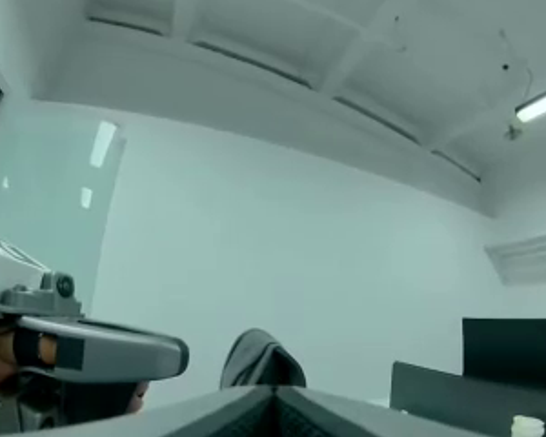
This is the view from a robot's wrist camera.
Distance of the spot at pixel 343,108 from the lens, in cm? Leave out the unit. 273.7
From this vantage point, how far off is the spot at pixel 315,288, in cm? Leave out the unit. 198.0
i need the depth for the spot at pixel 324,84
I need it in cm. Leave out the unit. 262.3
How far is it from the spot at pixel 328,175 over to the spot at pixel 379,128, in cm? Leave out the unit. 103.6
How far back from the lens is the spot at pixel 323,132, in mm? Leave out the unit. 2592
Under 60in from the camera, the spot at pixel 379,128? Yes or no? no
